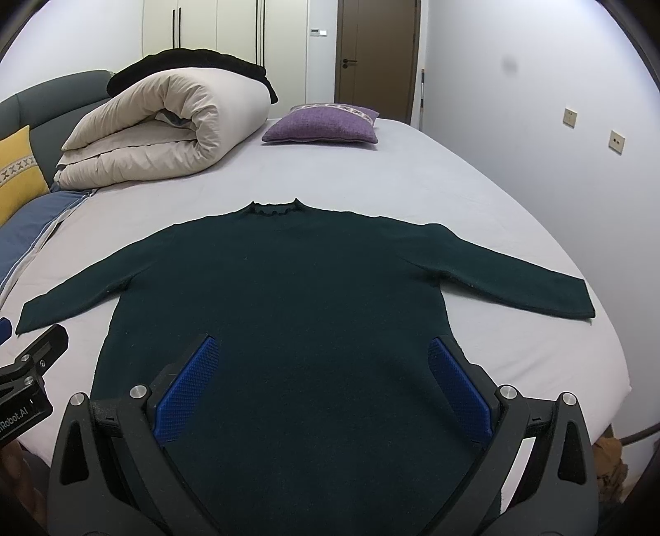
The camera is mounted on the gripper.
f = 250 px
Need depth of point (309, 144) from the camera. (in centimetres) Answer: approximately 85.8 centimetres
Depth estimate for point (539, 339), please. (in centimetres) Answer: approximately 25.1 centimetres
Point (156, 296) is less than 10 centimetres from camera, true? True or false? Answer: false
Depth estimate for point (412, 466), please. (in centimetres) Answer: approximately 16.0 centimetres
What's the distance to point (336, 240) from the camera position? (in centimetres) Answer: approximately 40.2 centimetres
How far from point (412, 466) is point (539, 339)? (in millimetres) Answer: approximately 244 millimetres
